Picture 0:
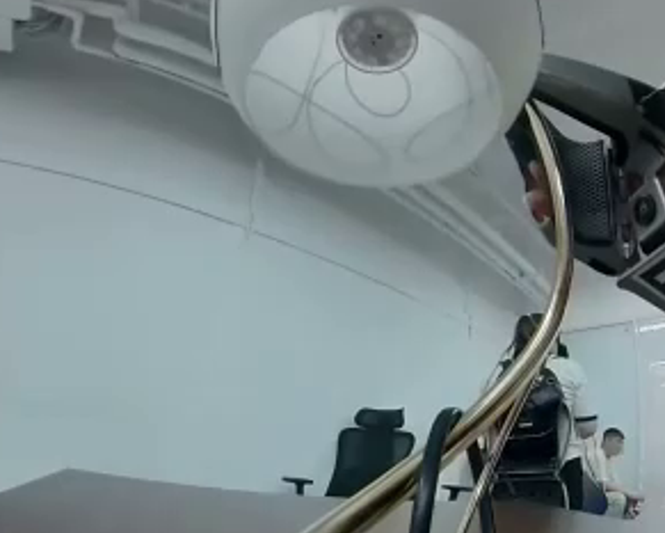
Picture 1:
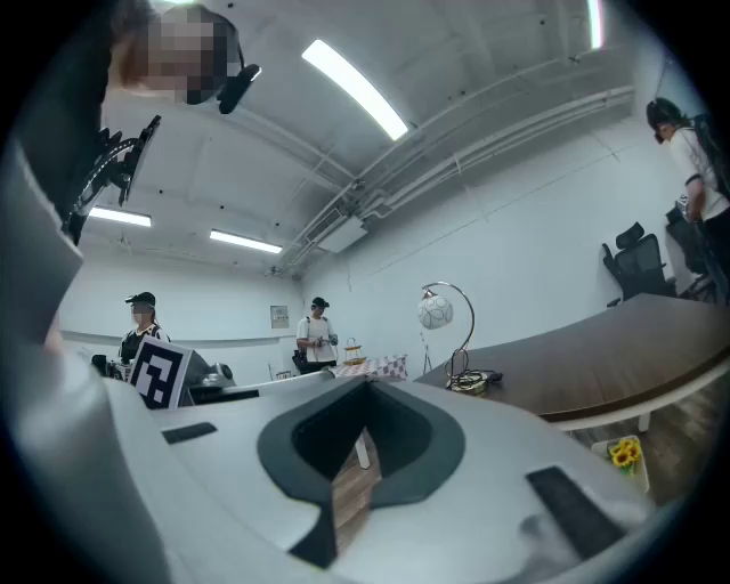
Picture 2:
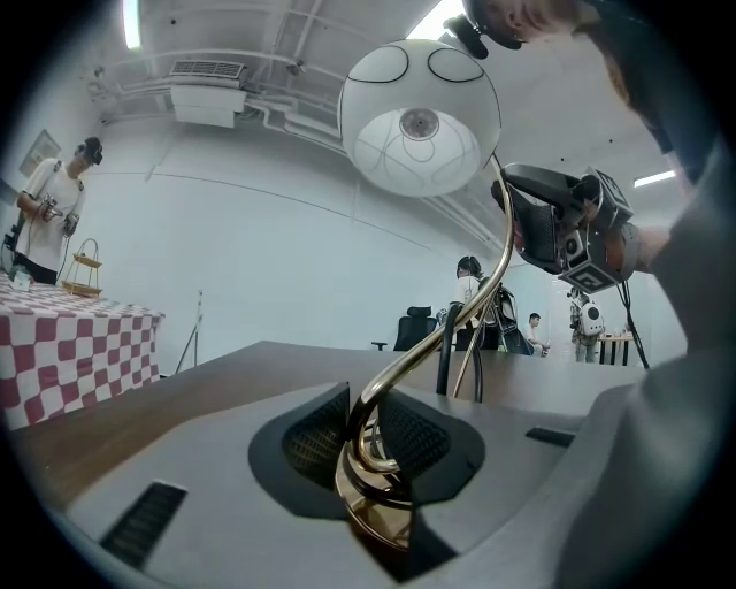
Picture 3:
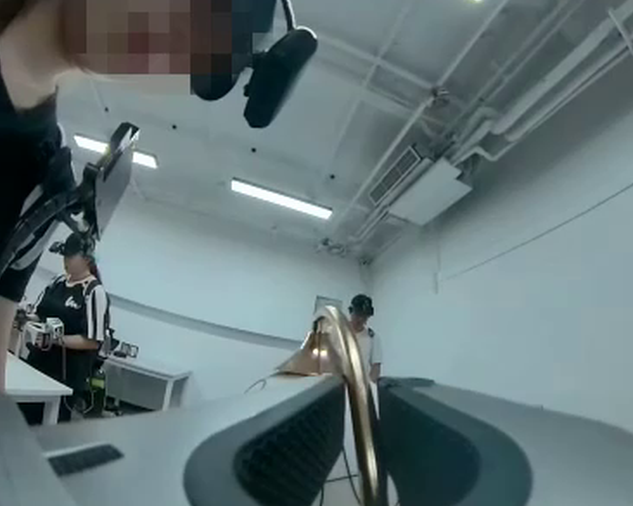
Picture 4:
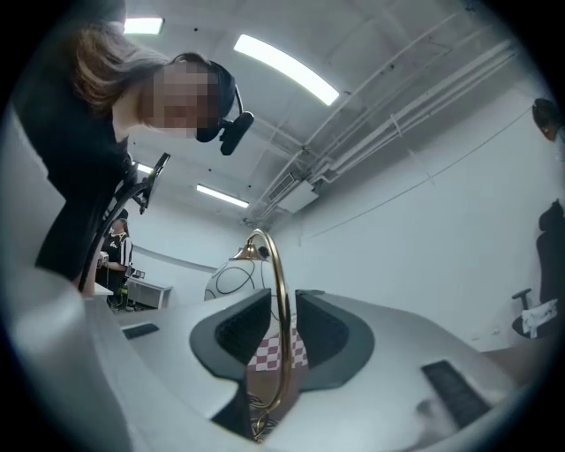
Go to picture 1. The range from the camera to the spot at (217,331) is 2.66 m.
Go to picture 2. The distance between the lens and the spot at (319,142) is 1.53 m.
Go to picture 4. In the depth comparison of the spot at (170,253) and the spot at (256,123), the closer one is the spot at (256,123).
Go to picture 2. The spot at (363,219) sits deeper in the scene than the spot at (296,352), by 1.68 m.
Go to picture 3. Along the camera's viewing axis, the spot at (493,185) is 2.12 m out.
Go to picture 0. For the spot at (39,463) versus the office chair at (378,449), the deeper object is the office chair at (378,449).
